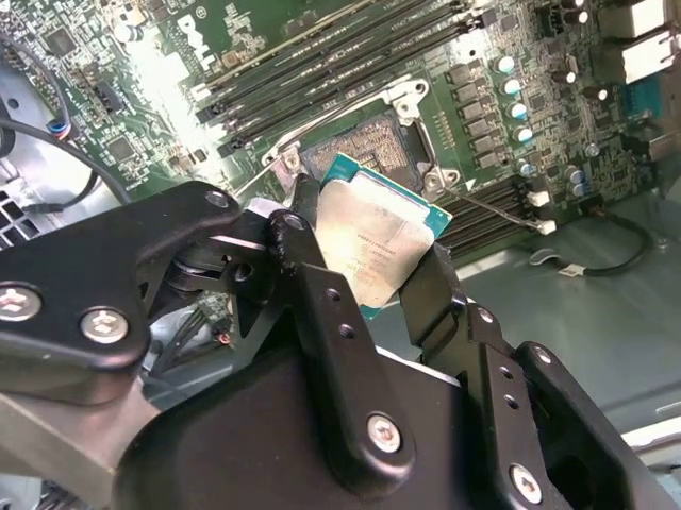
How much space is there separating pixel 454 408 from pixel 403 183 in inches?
7.34

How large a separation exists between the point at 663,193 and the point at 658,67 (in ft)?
0.21

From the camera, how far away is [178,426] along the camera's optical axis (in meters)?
0.06

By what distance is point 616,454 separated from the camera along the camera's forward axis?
8.7cm

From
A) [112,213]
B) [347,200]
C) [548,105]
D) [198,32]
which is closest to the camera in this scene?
[112,213]

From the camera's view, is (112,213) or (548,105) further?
(548,105)

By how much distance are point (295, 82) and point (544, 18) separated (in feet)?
0.44

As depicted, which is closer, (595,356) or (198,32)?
(595,356)

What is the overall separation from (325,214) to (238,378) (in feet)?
0.26

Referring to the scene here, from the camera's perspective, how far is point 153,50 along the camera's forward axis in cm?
22.1

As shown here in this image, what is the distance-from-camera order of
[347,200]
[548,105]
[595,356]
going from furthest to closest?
[548,105] → [595,356] → [347,200]

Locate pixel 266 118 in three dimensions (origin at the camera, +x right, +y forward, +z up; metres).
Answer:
(-0.041, 0.237, 0.076)

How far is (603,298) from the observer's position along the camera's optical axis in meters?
0.22

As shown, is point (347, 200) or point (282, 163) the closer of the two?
point (347, 200)

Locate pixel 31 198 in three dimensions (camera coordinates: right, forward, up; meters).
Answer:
(-0.197, 0.266, 0.035)

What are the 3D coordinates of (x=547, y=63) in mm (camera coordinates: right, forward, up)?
(115, 229, 104)

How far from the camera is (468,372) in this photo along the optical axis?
97 millimetres

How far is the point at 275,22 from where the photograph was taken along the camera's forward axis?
0.22m

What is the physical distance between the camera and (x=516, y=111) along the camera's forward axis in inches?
9.15

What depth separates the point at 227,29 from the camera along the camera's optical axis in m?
0.22

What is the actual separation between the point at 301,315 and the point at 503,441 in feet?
0.14

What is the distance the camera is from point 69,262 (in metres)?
0.07
